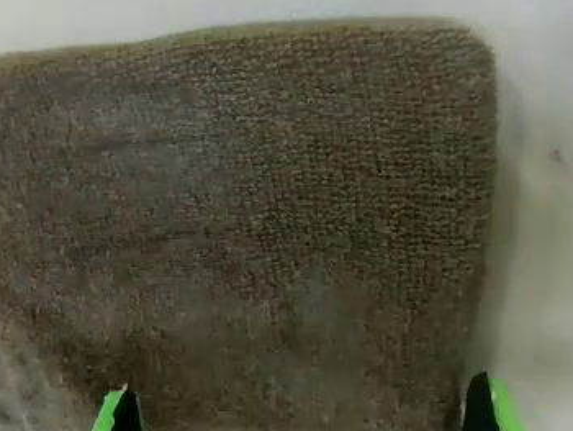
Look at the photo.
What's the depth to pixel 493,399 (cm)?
Approx. 11.8 centimetres
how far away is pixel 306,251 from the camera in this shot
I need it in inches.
Approx. 5.3 inches
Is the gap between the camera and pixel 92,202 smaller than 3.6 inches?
No
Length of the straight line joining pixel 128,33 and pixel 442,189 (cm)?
Approx. 7.9 centimetres
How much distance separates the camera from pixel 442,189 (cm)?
Approx. 12.3 centimetres
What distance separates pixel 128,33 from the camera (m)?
Approx. 0.131 metres
